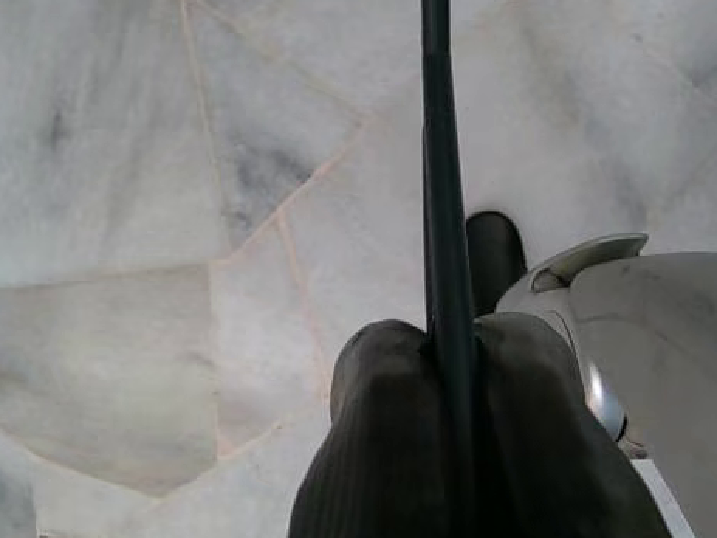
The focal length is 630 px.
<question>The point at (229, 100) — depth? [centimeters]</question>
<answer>65 cm</answer>
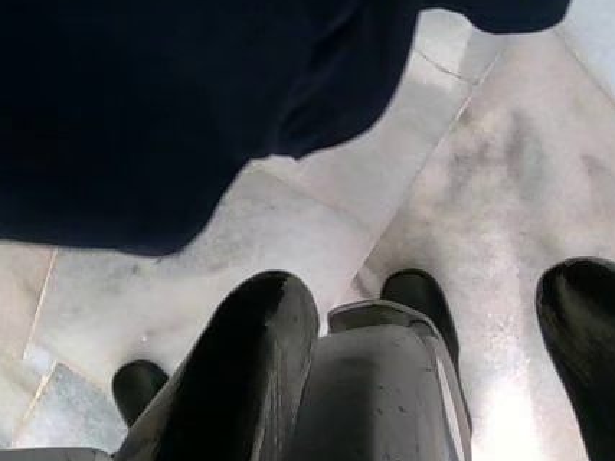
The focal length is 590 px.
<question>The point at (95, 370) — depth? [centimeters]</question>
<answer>67 cm</answer>
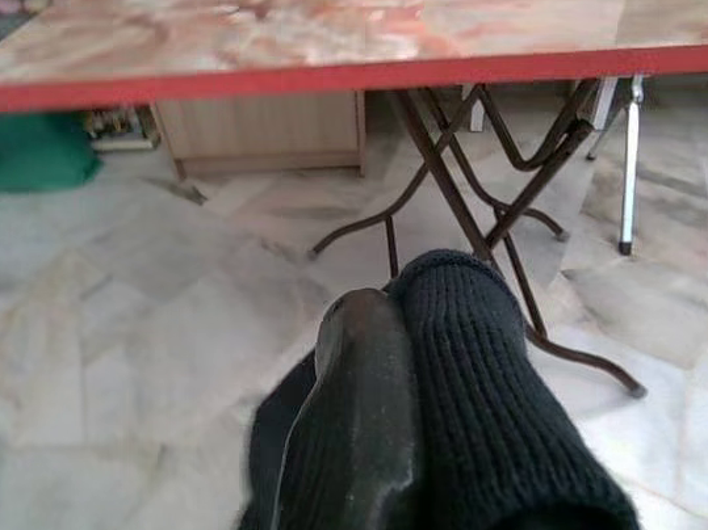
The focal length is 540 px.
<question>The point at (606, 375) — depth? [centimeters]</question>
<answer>99 cm</answer>
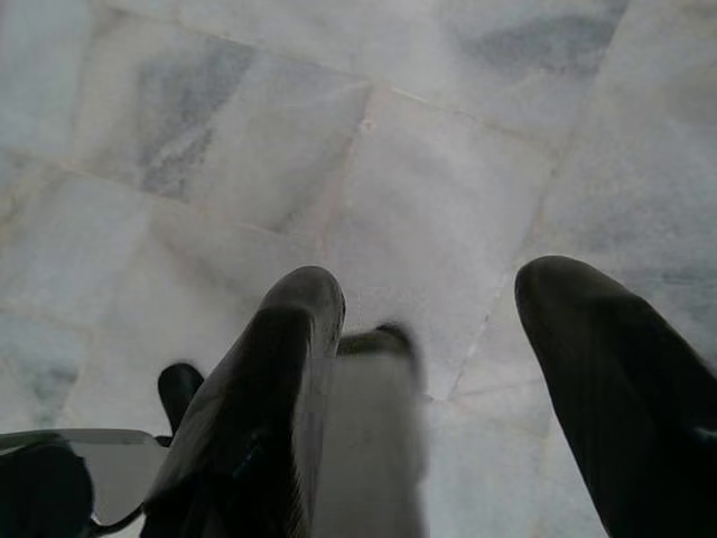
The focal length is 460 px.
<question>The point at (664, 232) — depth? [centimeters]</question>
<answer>60 cm</answer>
